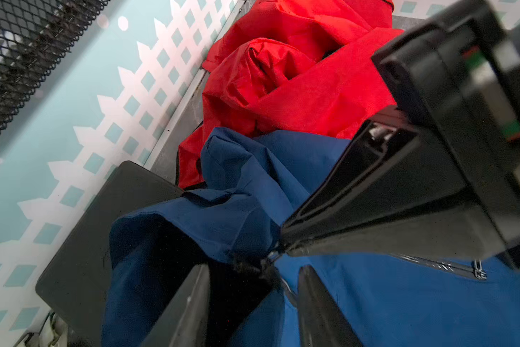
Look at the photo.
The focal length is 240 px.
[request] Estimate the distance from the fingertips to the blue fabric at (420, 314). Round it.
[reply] 35 centimetres
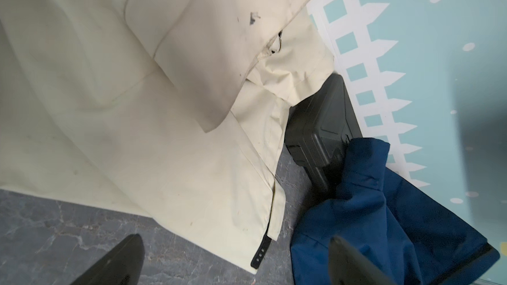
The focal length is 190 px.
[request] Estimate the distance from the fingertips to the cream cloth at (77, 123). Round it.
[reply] 13 centimetres
